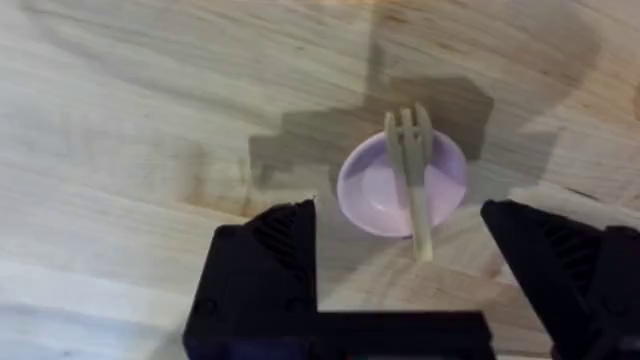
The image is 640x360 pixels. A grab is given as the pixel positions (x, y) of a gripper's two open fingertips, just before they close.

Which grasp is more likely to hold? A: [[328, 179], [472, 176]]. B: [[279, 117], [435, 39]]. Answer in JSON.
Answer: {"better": "A", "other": "misses"}

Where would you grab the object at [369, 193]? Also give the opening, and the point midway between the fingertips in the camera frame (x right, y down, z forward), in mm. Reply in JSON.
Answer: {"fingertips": [[334, 207], [469, 150]], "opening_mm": 90, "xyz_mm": [51, -2, 228]}

